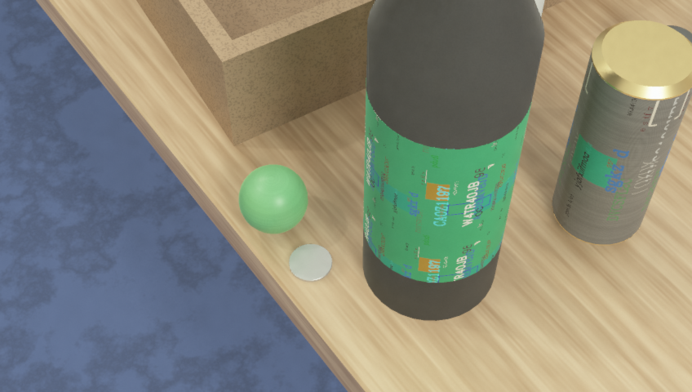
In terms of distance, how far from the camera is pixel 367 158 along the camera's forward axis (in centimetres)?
50.7

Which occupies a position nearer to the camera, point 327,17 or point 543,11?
point 327,17

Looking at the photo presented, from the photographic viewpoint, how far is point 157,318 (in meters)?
1.51

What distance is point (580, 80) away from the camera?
26.91 inches

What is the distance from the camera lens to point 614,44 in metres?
0.52

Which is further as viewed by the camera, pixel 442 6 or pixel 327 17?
pixel 327 17

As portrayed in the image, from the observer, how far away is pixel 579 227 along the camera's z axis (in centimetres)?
59.6

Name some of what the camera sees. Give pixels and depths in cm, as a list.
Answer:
- coin (310, 263): 59.8 cm
- can (623, 130): 52.2 cm

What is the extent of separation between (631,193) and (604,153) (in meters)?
0.04

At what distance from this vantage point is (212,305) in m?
1.52

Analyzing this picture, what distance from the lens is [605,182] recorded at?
1.828 feet

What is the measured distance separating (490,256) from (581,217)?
0.07 meters

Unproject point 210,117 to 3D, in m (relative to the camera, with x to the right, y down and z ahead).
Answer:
(-0.086, -0.050, 0.666)

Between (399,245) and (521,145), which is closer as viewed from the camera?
(521,145)

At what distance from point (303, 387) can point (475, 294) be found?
90.5 centimetres

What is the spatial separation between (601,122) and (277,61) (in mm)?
195

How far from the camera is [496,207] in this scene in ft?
1.67

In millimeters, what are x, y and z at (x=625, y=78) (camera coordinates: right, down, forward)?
(134, -56, 503)
